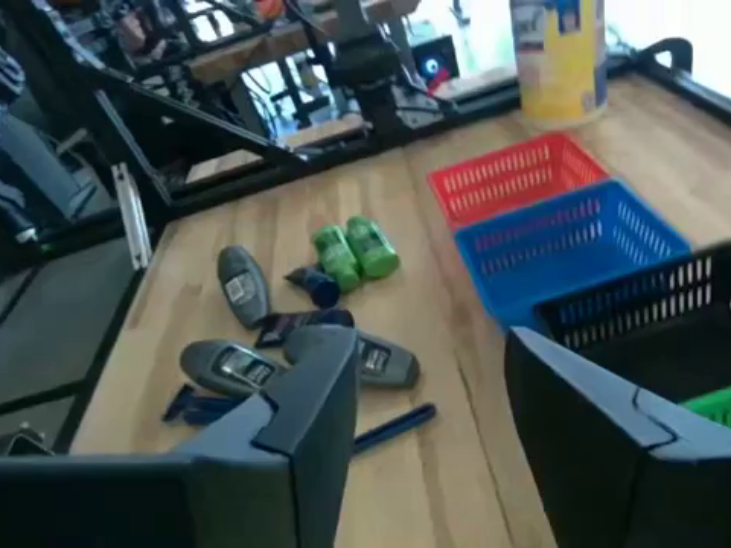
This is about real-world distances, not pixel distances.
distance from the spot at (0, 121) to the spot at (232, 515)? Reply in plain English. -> 100.0 centimetres
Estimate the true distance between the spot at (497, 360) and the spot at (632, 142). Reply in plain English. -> Looks like 34.3 centimetres.
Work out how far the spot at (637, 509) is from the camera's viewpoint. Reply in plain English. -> That's 5.9 centimetres.
